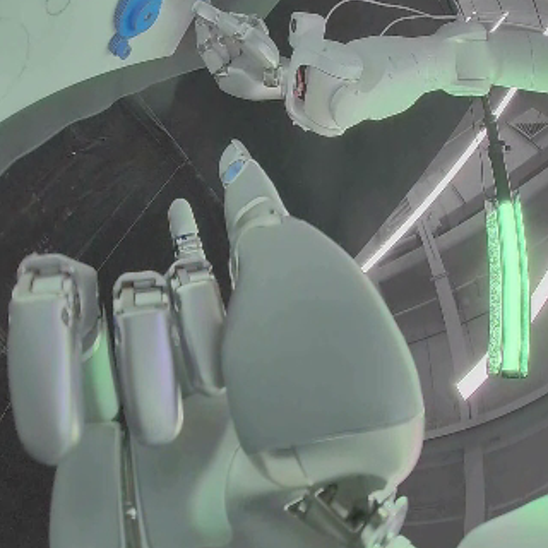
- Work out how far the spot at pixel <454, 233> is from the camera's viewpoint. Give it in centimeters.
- Around 262.4 cm.
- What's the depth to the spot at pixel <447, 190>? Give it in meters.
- Around 2.723 m.
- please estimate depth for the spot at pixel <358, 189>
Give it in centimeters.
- Around 126.2 cm.
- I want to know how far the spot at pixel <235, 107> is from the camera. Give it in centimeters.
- Around 96.1 cm.
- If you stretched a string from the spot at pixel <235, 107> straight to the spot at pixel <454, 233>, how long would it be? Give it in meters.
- Around 3.133 m.
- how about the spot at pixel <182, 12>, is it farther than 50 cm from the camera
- No.
